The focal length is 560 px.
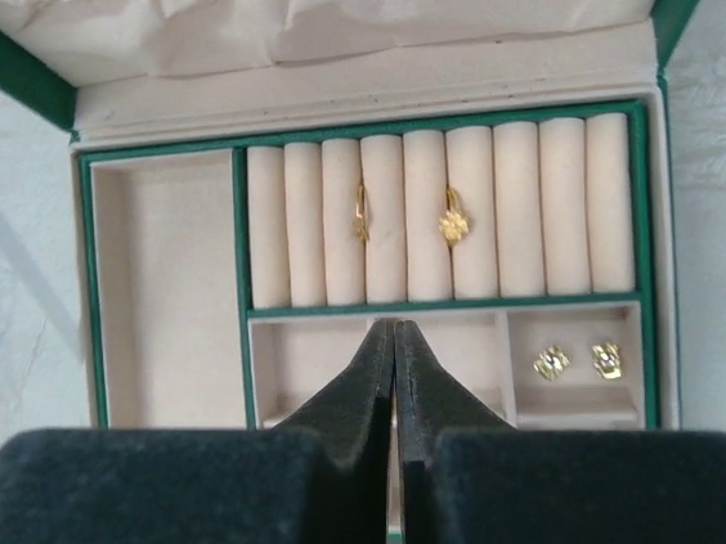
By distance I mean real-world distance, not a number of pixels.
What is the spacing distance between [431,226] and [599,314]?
70 millimetres

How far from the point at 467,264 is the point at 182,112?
12.4 cm

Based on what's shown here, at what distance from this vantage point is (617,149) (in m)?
0.19

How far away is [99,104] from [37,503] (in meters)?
0.23

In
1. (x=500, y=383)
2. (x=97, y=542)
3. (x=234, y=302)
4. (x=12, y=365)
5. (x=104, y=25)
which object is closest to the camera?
(x=97, y=542)

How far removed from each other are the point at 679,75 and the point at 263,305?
200mm

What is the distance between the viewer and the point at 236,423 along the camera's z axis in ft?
0.77

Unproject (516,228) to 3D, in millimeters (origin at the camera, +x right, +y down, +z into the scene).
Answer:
(55, -16, 197)

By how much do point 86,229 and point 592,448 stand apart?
234mm

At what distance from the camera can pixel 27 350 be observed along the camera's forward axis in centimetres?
30.9

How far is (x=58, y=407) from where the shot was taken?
0.31 metres

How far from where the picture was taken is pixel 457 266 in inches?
7.97

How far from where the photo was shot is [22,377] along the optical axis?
310mm

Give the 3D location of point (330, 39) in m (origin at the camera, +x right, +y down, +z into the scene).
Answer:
(-0.011, -0.079, 0.191)

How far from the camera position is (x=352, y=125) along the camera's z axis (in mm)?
206

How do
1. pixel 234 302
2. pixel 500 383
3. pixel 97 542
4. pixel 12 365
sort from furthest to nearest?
1. pixel 12 365
2. pixel 234 302
3. pixel 500 383
4. pixel 97 542

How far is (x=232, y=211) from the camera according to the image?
233 mm

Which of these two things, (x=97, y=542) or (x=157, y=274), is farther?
(x=157, y=274)

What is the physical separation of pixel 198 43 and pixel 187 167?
0.189ft

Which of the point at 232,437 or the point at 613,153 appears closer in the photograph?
the point at 232,437

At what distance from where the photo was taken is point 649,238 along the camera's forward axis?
0.19 m

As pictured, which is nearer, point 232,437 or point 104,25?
point 232,437

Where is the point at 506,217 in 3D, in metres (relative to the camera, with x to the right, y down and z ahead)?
(0.052, -0.019, 0.198)
